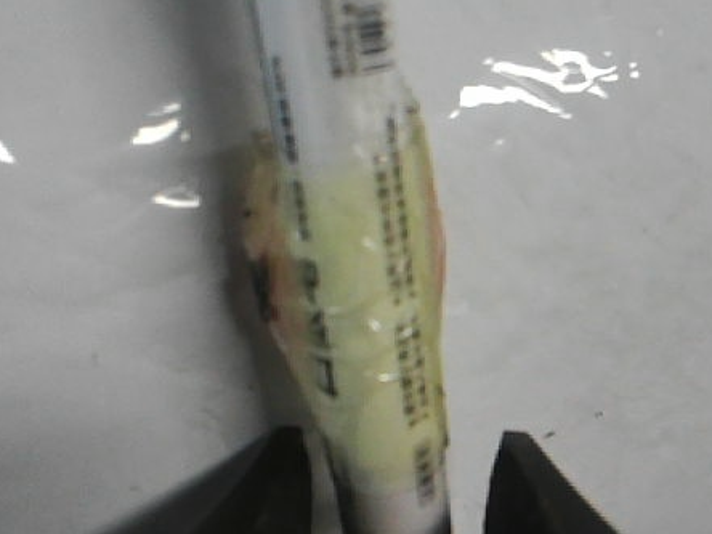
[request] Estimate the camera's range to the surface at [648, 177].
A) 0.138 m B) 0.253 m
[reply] A) 0.138 m
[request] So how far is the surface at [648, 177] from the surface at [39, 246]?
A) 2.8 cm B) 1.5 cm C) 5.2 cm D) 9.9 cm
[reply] D) 9.9 cm
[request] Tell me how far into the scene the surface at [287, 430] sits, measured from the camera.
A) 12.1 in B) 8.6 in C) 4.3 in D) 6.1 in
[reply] C) 4.3 in
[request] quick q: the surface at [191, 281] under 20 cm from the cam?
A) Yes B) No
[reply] A) Yes
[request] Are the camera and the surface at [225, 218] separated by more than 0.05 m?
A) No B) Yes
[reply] B) Yes
